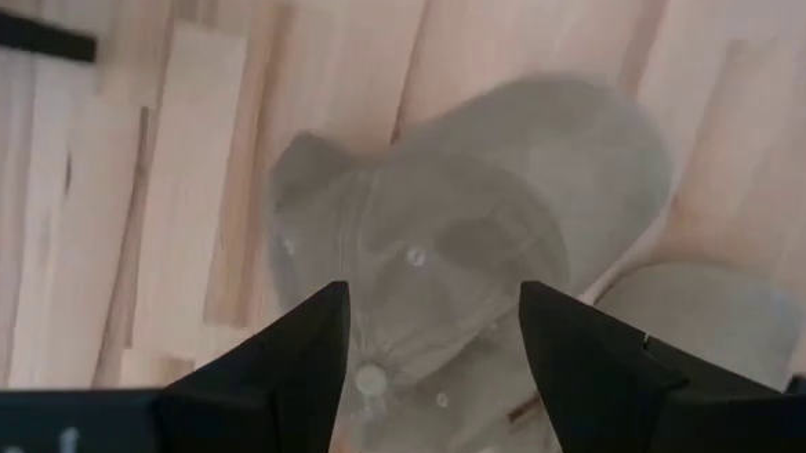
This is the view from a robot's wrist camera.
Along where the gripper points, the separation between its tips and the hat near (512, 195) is 128 millimeters.
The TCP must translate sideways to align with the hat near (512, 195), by 49 millimeters to the right.
